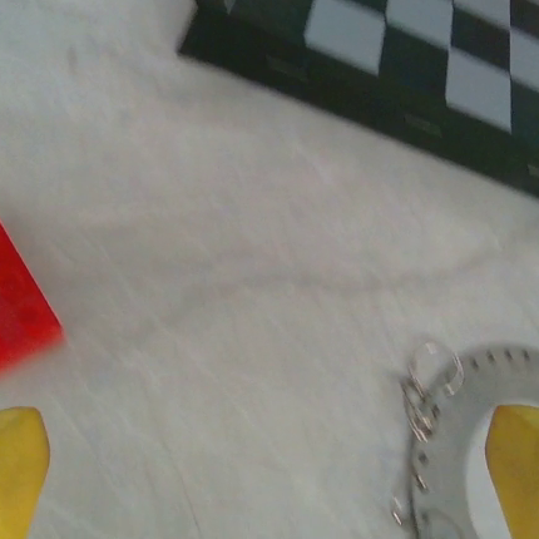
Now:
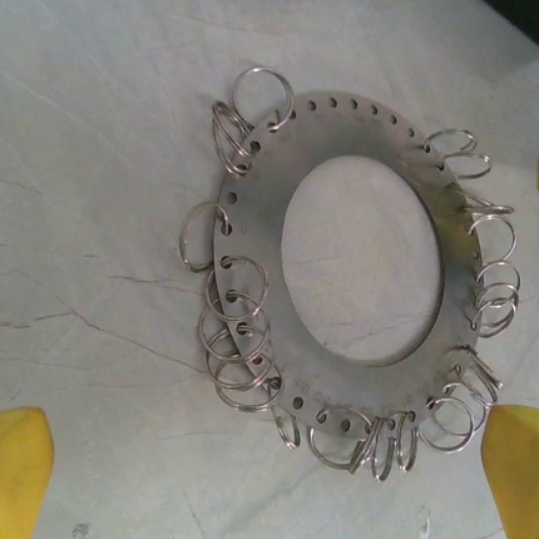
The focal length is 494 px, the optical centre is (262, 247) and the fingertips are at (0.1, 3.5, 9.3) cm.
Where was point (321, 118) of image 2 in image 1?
[483, 374]
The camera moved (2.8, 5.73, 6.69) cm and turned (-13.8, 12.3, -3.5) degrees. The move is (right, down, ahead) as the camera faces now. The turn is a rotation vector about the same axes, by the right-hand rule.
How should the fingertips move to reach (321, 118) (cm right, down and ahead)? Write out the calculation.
In image 1: (483, 374)
Lens distortion: small
Without the rotation = (483, 374) rotated by (13.8, -12.3, 3.5) degrees = (356, 257)
Shift in y = 257 - 118 = 139 px
Pixels from centre = 257 - 247 = 10 px
Depth = (focal length * move down - pixels from centre * move ahead) / shift = (494 * 5.73 - 10 * 6.69) / 139 = (2830.62 - 66.9) / 139 = 2763.72 / 139 = 19.9 cm
Right of the camera = (x - centre x) * depth / focal length = (321 - 262) * 19.9 / 494 = 2.4 cm
Down from the camera = (y - centre y) * depth / focal length = (118 - 247) * 19.9 / 494 = -5.2 cm
From the fingertips = (right, down, depth) - fingertips = (2.4, -5.2, 19.9) - (0.1, 3.5, 9.3) = (2.3, -8.7, 10.6) cm
Is that point where the fingertips would close? no
